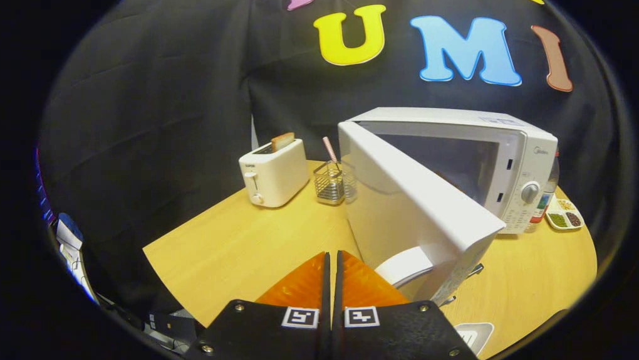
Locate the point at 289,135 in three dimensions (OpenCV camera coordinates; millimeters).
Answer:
(-92, -152, 595)

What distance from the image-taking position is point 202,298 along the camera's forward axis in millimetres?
273

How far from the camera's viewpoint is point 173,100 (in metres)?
0.62

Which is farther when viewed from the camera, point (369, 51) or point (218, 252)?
point (369, 51)

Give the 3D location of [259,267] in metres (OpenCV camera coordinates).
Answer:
(-0.121, 0.195, 0.356)

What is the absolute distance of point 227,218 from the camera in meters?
0.53

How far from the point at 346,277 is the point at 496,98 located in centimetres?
69.8

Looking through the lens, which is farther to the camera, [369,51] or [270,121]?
[270,121]

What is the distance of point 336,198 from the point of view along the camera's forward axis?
0.53 m

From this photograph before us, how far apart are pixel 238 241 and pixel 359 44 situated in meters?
0.81

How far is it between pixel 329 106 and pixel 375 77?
0.23 m

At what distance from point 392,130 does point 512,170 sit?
0.23m

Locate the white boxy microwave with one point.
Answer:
(482, 152)

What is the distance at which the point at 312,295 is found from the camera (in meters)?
0.09

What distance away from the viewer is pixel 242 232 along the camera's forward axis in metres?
0.47

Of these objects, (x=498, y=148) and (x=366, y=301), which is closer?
(x=366, y=301)

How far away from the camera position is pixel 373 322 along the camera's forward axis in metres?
0.06

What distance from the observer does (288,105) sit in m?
0.86
